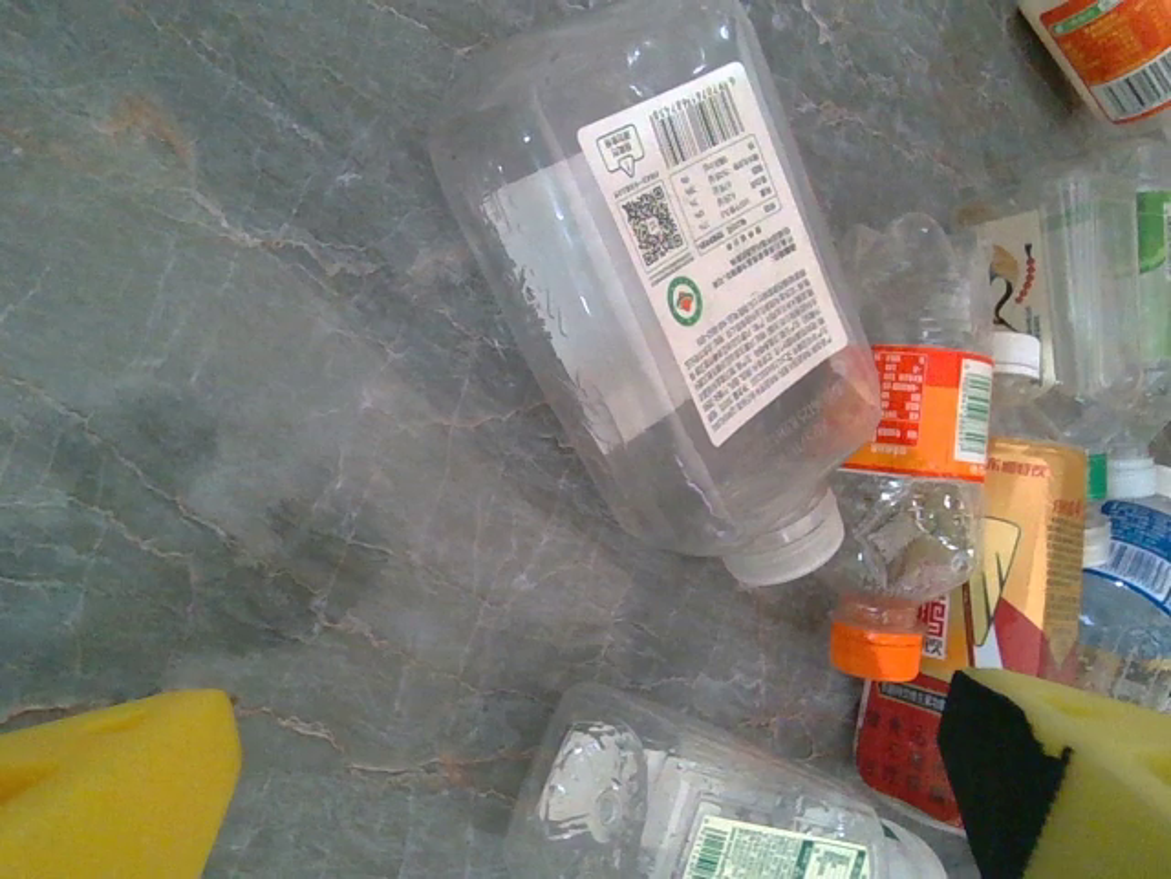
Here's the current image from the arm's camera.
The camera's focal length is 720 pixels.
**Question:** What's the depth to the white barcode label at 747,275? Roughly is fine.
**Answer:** I'd say 19 cm.

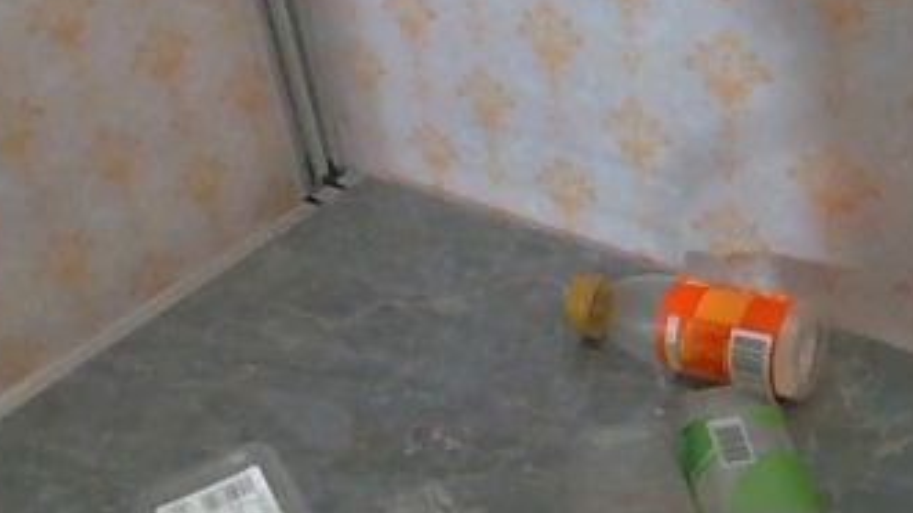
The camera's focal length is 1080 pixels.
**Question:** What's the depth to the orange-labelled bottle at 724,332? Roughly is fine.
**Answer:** I'd say 62 cm.

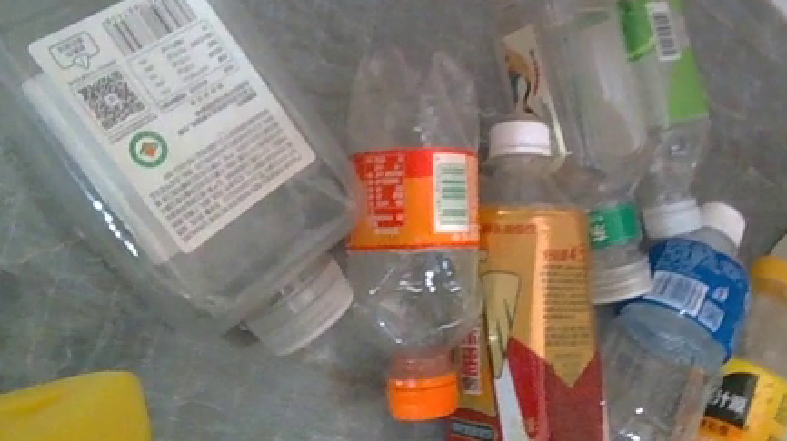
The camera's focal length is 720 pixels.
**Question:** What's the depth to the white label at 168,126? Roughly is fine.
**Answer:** I'd say 25 cm.

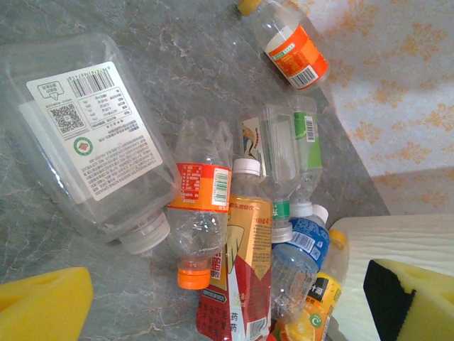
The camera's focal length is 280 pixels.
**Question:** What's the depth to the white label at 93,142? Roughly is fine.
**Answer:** I'd say 19 cm.

